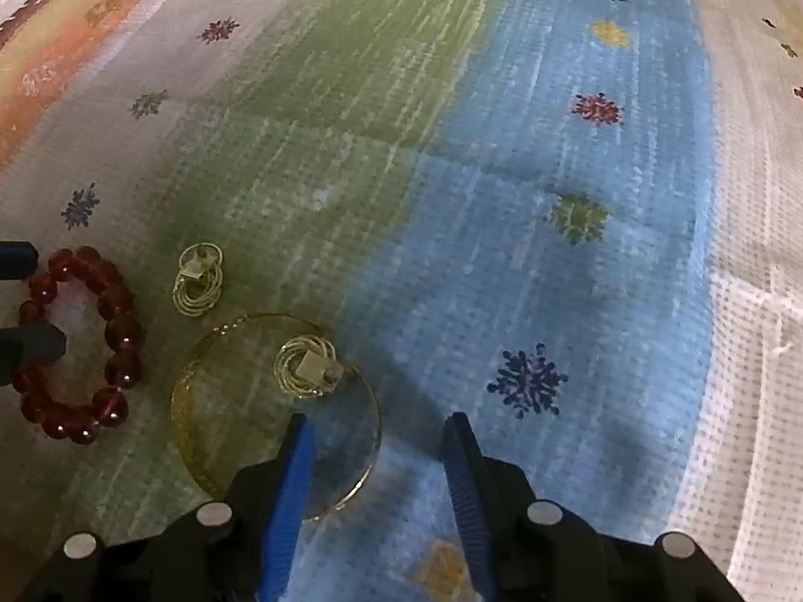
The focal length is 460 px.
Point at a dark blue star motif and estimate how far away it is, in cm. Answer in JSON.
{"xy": [528, 382], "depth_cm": 12.8}
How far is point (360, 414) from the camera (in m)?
0.129
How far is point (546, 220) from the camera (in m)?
0.145
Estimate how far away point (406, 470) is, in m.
0.123
